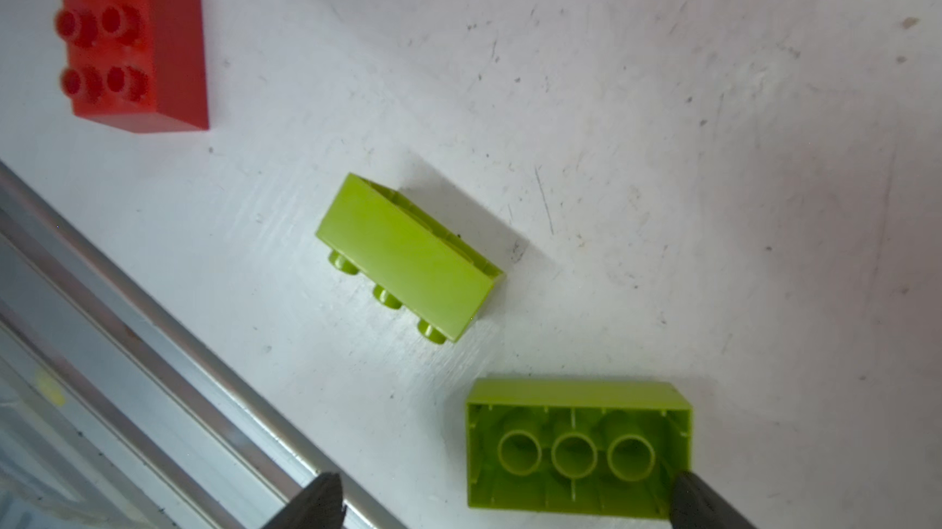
the lime green lego near (x=571, y=445) end-to-end length: 6.3 centimeters.
